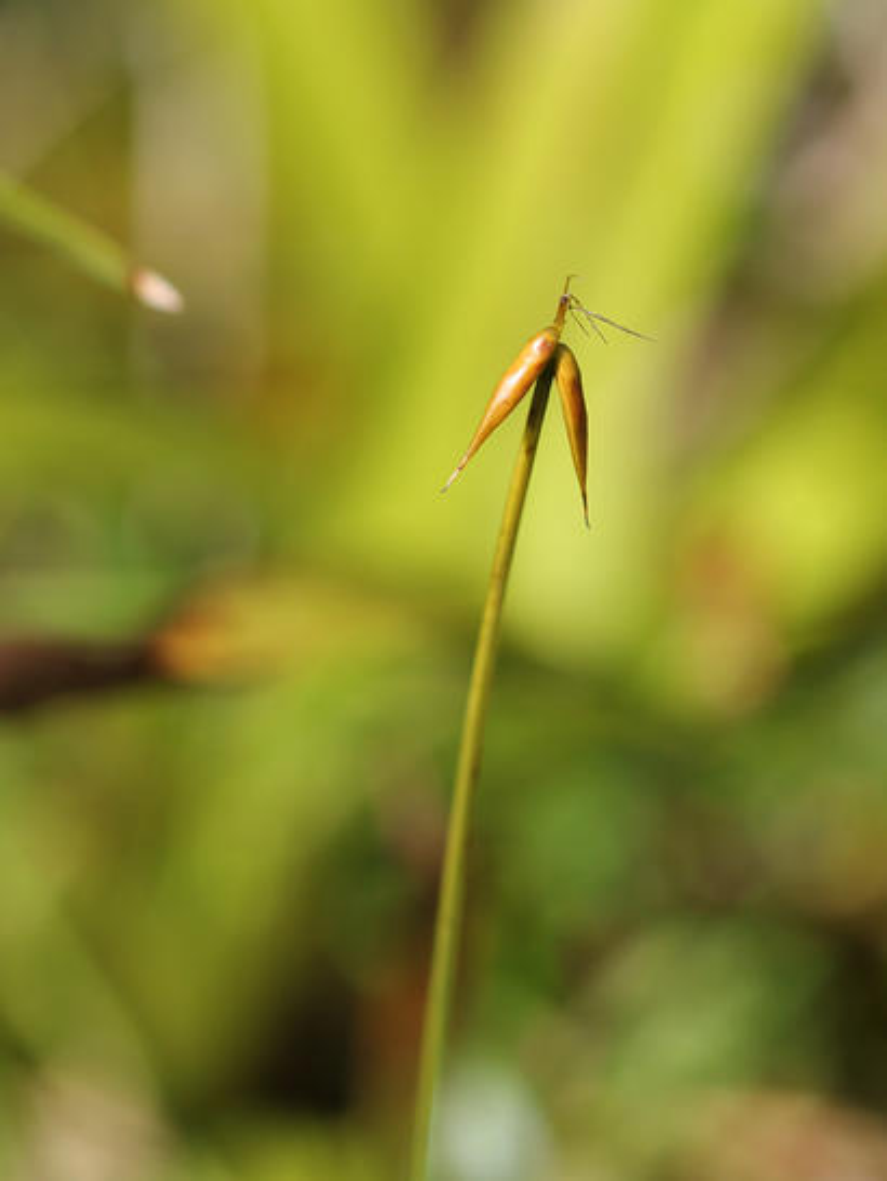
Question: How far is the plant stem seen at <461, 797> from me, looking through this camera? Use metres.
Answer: Around 0.071 m.

